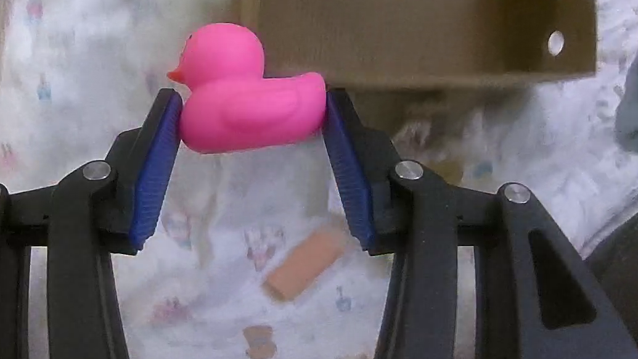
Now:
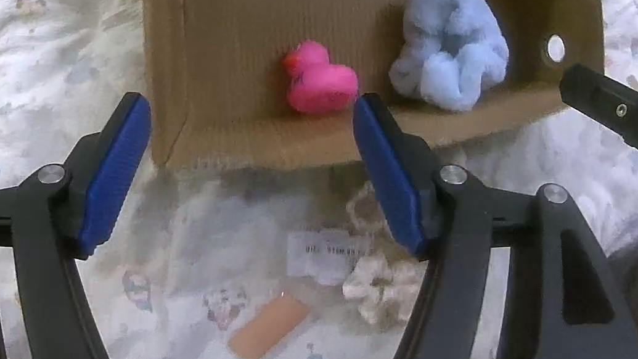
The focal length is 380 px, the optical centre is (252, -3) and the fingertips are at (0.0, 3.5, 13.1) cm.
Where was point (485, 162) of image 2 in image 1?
[494, 132]
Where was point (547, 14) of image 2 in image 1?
[549, 16]
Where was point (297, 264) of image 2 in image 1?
[335, 201]
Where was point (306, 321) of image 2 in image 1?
[336, 264]
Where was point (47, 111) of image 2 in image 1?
[111, 41]
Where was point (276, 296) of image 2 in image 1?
[310, 238]
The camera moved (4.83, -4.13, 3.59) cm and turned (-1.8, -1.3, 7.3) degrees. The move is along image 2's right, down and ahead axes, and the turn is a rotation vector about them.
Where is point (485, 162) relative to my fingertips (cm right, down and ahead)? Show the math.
Match in image 1: (494, 132)
Lens distortion: too large to triangulate
Estimated depth ≈ 21.9 cm
Right of the camera ≈ 16.9 cm
Down from the camera ≈ 11.9 cm
From the fingertips = (right, down, depth) - fingertips = (16.9, 11.9, 21.9) - (0.0, 3.5, 13.1) = (16.9, 8.4, 8.8) cm
Would closing now pinch that exact spot? no
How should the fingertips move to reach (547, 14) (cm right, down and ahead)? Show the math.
Match in image 1: (549, 16)
Lens distortion: too large to triangulate
Estimated depth ≈ 22.9 cm
Right of the camera ≈ 22.9 cm
Down from the camera ≈ 1.3 cm
From the fingertips = (right, down, depth) - fingertips = (22.9, 1.3, 22.9) - (0.0, 3.5, 13.1) = (22.9, -2.2, 9.8) cm
Would closing now pinch that exact spot? no
